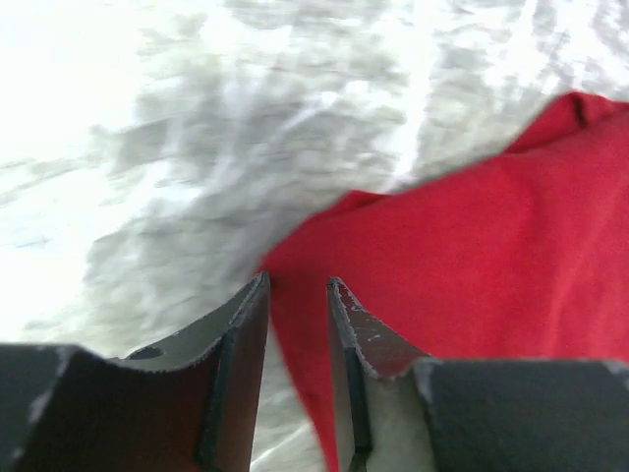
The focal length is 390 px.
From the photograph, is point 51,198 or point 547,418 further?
point 51,198

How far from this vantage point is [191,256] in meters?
0.157

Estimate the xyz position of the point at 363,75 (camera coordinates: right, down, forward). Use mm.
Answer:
(22, -70, 165)

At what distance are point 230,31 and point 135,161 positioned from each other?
59 mm

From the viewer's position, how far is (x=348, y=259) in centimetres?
16.9

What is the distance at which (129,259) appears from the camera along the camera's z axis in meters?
0.148

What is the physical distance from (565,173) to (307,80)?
0.431 ft

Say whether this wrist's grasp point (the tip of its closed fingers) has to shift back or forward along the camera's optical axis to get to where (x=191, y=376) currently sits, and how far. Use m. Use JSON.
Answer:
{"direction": "back", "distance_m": 0.093}

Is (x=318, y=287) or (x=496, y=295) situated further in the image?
(x=496, y=295)

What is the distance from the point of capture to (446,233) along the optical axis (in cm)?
17.9

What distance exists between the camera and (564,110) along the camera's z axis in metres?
0.208

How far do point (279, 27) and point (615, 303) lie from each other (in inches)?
9.29

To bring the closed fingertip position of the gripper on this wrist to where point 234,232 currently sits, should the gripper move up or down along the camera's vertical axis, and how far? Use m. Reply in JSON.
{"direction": "up", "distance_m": 0.020}

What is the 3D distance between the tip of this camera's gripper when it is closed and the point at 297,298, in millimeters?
23

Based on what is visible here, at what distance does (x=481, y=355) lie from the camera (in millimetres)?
201

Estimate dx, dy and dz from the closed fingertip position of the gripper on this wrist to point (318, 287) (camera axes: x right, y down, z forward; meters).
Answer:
(0.008, 0.004, 0.020)

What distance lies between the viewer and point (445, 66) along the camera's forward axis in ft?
0.589

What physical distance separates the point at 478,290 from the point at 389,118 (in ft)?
0.312

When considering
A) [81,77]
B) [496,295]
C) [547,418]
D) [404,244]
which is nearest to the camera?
[547,418]

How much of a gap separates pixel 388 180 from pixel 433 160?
0.027 meters

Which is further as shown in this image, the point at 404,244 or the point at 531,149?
the point at 531,149

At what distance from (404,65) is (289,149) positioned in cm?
6.6

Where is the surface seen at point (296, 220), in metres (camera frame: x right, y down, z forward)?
(-0.007, -0.008, 0.171)

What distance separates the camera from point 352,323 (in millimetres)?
95

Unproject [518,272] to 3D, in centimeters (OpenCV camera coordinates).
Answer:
(10.4, 1.7, 19.3)

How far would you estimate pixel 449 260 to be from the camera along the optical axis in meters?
0.182

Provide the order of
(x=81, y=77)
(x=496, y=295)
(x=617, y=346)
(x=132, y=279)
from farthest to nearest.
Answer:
(x=617, y=346)
(x=496, y=295)
(x=132, y=279)
(x=81, y=77)
